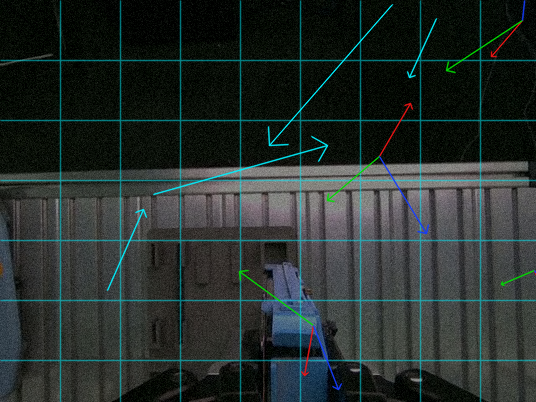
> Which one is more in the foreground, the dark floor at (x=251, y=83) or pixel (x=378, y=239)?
pixel (x=378, y=239)
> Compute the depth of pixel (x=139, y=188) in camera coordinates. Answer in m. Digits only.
0.47
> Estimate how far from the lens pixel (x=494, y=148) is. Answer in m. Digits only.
1.30
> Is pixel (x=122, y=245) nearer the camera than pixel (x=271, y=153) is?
Yes.
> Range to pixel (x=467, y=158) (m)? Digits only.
1.30
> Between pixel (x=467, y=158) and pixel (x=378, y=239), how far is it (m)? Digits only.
1.07
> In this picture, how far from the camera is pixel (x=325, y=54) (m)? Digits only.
1.30
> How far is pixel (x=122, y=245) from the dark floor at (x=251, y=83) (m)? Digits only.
1.00
